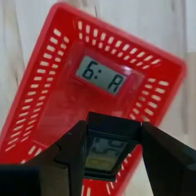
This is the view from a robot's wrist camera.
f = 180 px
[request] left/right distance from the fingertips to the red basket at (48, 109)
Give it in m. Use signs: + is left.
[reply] +0.065
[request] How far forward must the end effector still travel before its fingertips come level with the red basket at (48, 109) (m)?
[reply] 0.084
